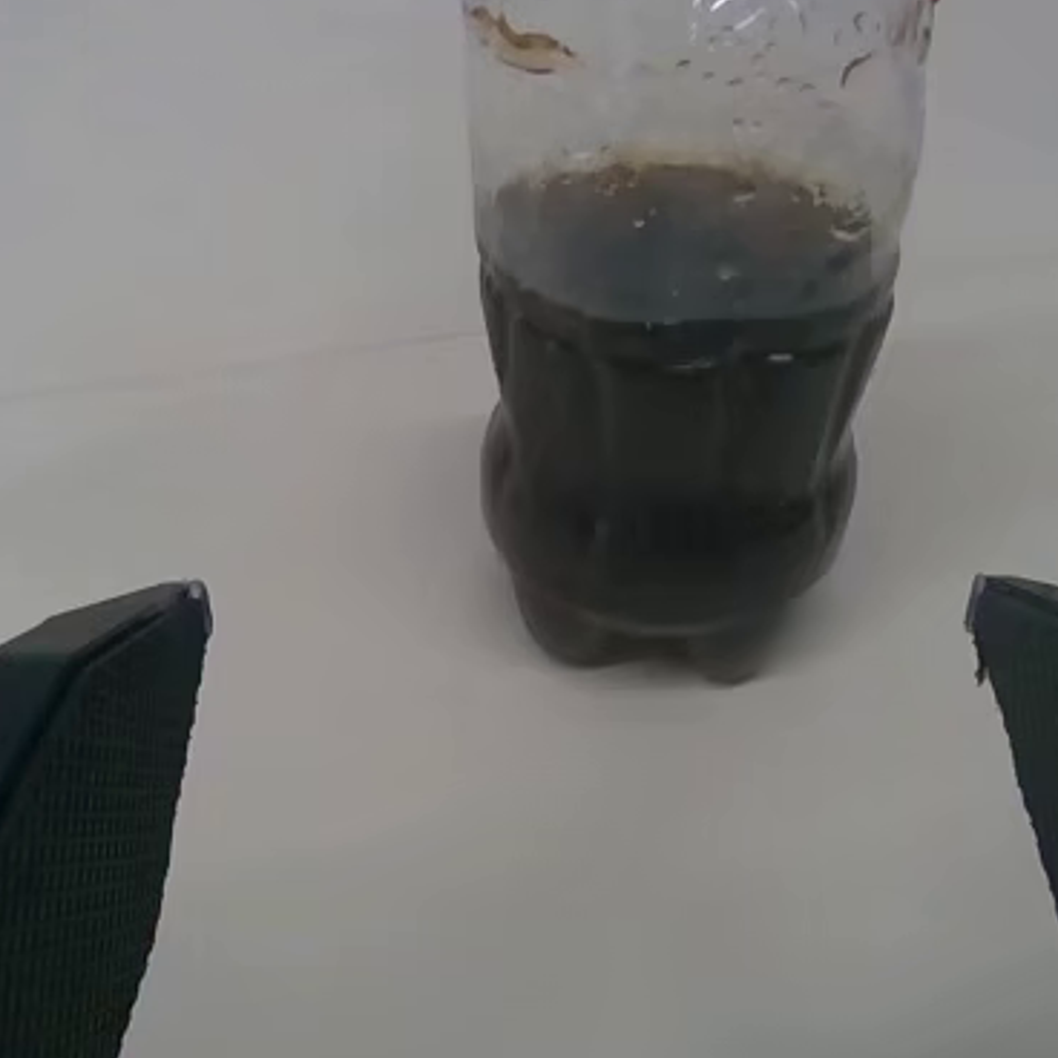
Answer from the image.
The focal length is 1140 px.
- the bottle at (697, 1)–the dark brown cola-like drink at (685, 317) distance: 4.1 cm
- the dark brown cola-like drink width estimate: 5.5 cm
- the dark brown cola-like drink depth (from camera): 15.6 cm
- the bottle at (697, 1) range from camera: 14.8 cm
